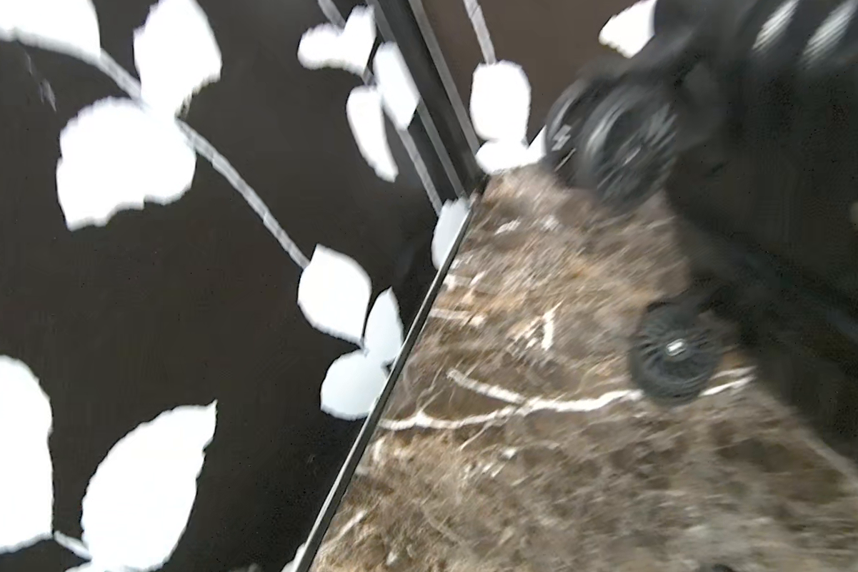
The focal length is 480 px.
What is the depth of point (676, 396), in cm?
29.5
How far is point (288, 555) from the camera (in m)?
0.403
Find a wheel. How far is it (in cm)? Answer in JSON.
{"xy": [676, 350], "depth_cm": 29.8}
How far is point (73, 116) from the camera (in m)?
0.284
